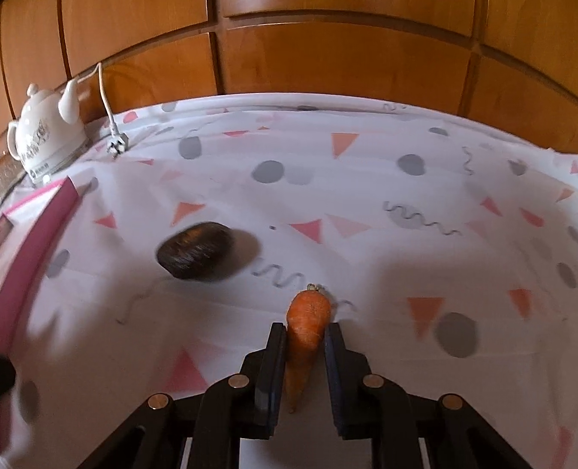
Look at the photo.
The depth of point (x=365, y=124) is 301 mm.
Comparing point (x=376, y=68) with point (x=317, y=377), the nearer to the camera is point (x=317, y=377).
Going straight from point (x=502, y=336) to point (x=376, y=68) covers 358 mm.
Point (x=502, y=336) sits 110 mm from the camera.
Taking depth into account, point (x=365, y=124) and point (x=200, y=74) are 272 mm apart.
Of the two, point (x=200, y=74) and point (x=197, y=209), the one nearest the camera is point (x=197, y=209).
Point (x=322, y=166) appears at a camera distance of 239 mm.
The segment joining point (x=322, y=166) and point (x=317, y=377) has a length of 185 mm.
